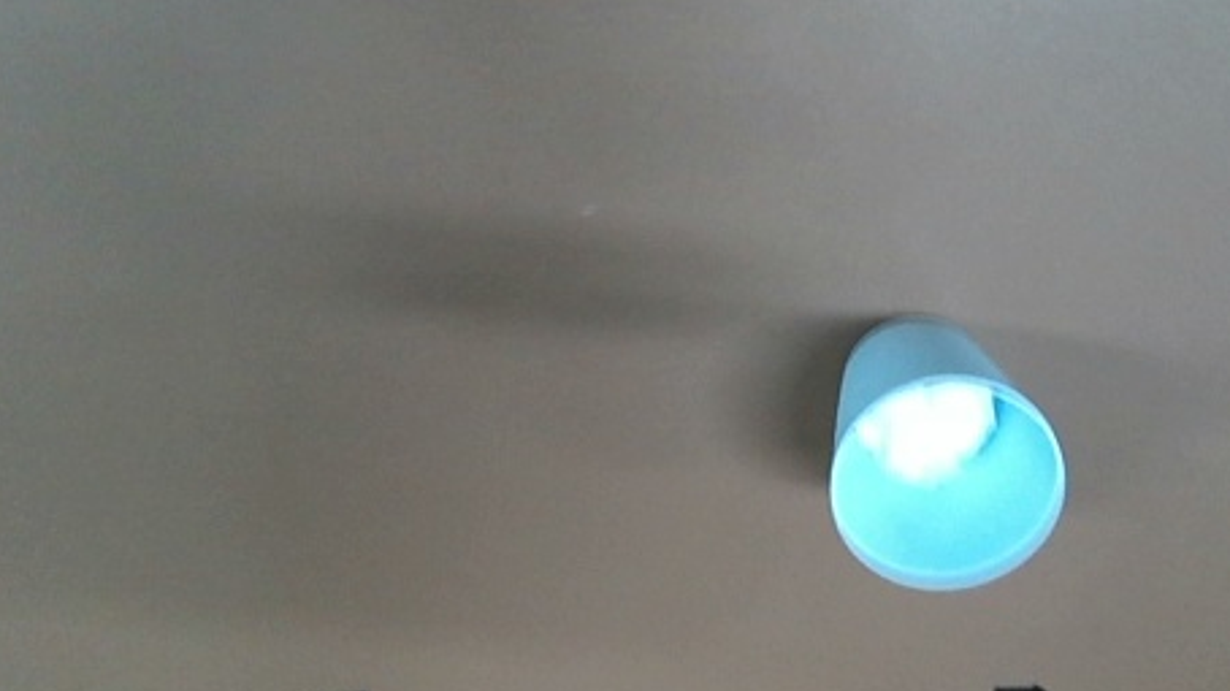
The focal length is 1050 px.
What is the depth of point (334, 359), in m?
0.421
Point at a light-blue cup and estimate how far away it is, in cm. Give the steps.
Position in the image: (946, 527)
Endpoints: (948, 323), (948, 589)
Apparent span = 589 - 323 = 266 px
Actual span: about 9.8 cm
Distance = focal length * actual span / apparent span = 1050 * 9.8 / 266 = 38.7 cm
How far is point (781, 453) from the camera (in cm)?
43.4
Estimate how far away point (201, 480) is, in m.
0.443
